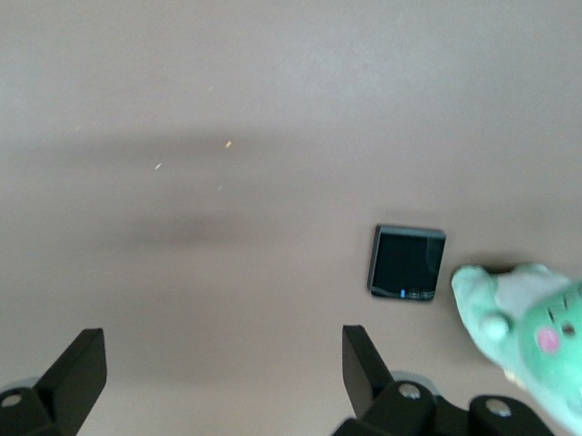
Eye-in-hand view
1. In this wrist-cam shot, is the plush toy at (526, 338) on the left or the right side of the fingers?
Right.
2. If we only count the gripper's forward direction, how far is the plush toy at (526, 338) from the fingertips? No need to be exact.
6 inches.
